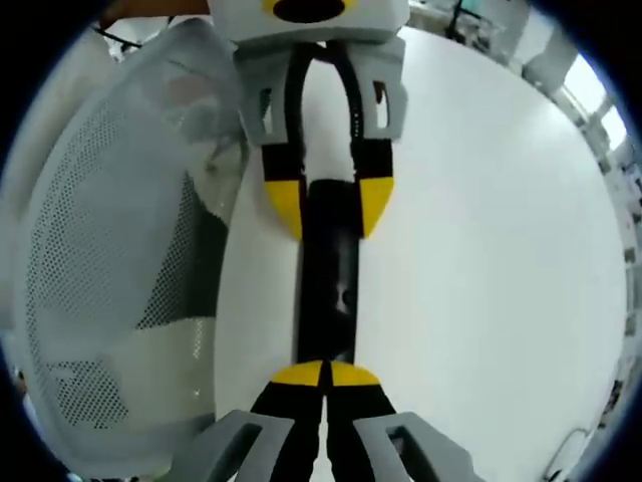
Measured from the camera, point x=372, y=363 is 136 mm away.
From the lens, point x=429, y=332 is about 138 mm away.
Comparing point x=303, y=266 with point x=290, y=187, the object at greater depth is point x=303, y=266.
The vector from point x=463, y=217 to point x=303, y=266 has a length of 146 mm.
